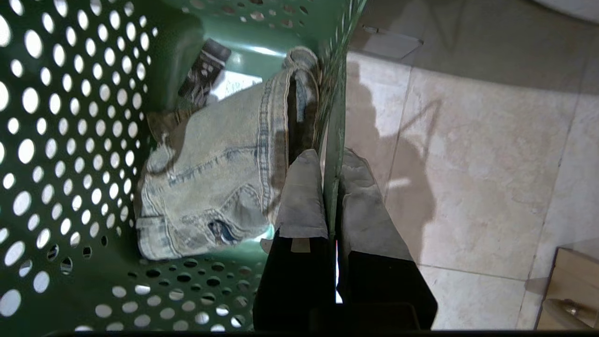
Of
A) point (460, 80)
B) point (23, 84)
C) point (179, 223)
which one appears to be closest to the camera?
point (23, 84)

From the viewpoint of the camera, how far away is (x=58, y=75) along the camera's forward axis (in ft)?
0.605

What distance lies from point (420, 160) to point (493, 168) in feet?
0.500

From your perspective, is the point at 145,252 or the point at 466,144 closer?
the point at 145,252

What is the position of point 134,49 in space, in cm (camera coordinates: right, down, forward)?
(-13.9, -10.1, 25.5)

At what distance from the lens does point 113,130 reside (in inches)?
9.49

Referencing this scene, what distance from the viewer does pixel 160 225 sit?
0.864 ft

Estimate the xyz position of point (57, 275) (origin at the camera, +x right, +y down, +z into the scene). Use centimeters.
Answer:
(-15.5, 6.8, 19.4)

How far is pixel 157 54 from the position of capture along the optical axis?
28.5 cm

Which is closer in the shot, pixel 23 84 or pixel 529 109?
pixel 23 84

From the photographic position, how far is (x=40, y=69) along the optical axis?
171 mm

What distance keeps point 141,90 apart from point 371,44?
446 mm

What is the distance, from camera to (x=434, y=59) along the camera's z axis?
1.924 ft

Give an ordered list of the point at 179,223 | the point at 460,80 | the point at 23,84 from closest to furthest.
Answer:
the point at 23,84
the point at 179,223
the point at 460,80

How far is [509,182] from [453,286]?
9.78 inches

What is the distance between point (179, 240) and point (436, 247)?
551 mm

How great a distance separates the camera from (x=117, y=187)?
249 millimetres

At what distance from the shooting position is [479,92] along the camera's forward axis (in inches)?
23.68

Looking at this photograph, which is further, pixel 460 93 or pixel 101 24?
pixel 460 93

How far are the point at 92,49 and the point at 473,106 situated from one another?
2.080ft

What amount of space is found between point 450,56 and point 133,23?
55.6cm

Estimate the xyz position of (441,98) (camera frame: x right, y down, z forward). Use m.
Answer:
(0.284, -0.144, 0.603)

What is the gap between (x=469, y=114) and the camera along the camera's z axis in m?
0.607
